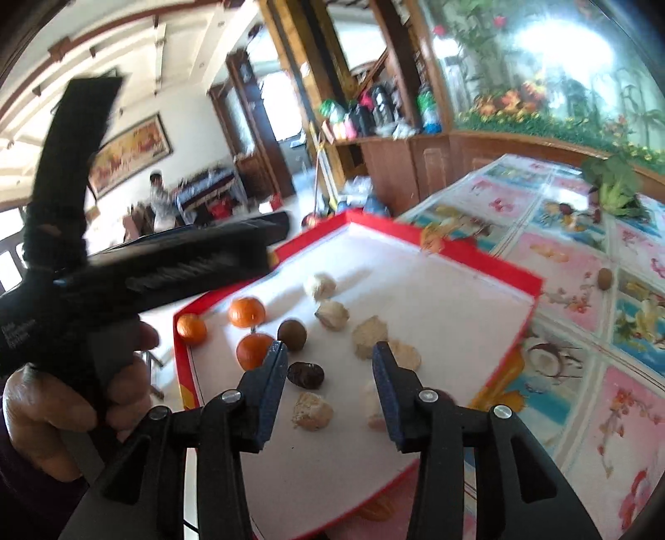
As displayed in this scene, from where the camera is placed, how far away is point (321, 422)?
13.5cm

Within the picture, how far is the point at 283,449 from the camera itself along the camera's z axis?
0.131 meters

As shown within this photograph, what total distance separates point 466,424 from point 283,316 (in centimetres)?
19.3

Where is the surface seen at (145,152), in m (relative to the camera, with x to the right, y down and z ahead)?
(-3.292, -2.300, 3.273)

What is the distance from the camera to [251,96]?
2697mm

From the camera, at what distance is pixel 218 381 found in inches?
7.44

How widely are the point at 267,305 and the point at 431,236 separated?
0.177m

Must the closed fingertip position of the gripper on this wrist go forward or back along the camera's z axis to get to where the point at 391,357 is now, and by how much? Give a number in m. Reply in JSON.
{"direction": "back", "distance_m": 0.029}

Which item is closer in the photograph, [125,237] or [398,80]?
[398,80]

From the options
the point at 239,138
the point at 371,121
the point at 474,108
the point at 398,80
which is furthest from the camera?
the point at 239,138

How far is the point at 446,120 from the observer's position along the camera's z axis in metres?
1.110

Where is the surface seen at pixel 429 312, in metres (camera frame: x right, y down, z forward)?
(0.079, 0.025, 0.192)

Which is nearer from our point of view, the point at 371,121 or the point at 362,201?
the point at 371,121

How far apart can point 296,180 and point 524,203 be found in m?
3.875

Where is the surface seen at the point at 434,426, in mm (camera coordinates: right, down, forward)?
(30, 41, 60)

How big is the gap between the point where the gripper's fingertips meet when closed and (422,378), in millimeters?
67

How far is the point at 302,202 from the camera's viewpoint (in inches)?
122.91

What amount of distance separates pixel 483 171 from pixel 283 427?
54.5cm

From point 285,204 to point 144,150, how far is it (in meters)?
3.042

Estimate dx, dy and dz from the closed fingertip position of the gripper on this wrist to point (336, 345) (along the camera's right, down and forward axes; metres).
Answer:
(0.004, 0.013, 0.061)

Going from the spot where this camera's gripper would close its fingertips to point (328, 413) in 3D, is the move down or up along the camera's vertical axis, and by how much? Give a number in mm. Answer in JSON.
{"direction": "down", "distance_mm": 42}

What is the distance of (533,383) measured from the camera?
12.1 centimetres

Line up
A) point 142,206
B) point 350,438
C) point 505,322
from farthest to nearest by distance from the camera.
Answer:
1. point 142,206
2. point 505,322
3. point 350,438

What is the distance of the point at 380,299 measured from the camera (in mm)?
219

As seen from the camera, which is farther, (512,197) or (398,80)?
(398,80)

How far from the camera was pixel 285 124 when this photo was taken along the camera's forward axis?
12.638 feet

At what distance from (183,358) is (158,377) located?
1.544m
